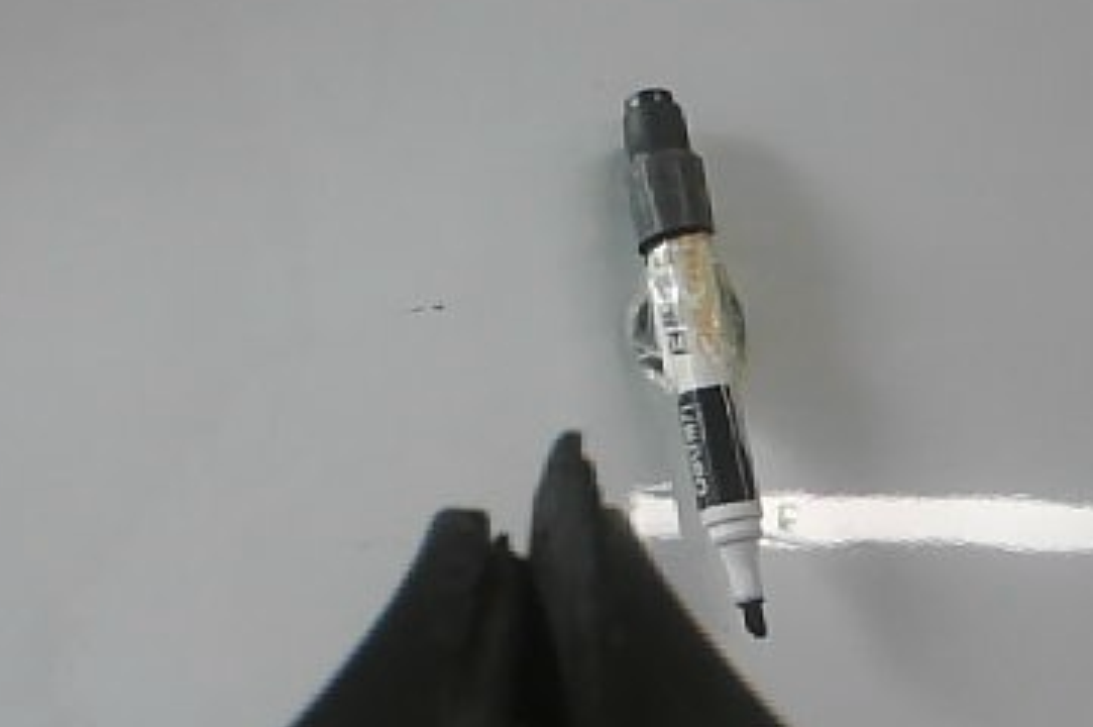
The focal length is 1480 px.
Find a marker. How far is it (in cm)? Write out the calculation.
Pixel: (697, 325)
Endpoints: (652, 89), (754, 634)
Size in the image = √((754 - 652)² + (634 - 89)²) = 554 px
Actual size ≈ 13.6 cm
Distance from the camera = focal length × actual size / size in the image = 1480 × 13.6 / 554 = 36.3 cm
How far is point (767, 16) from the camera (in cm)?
40.5
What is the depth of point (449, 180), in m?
0.39
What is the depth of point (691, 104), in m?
0.40
